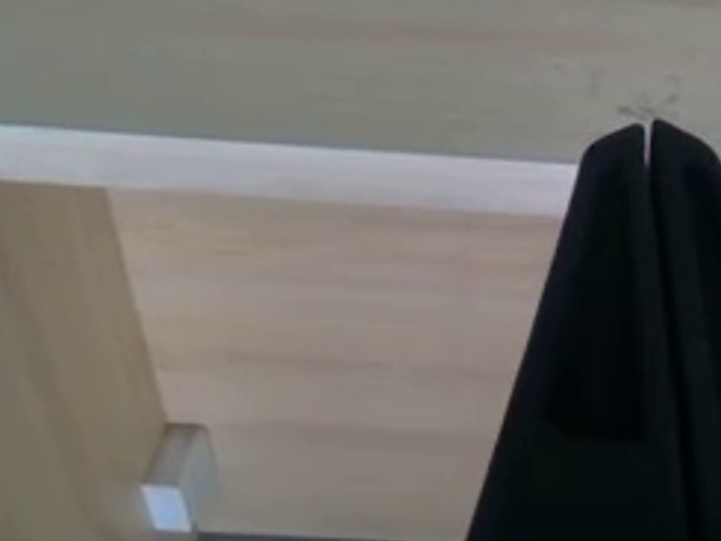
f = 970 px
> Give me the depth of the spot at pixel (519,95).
Roughly 11.9 inches.
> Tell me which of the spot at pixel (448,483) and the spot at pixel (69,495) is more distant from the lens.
The spot at pixel (448,483).
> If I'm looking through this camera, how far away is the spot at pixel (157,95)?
12.2 inches or so.
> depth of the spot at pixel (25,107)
I'd say 12.1 inches.
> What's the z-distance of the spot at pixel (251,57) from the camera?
Estimated at 12.8 inches.
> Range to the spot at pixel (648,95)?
About 11.7 inches from the camera.
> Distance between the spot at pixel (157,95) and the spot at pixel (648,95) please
Around 6.0 inches.
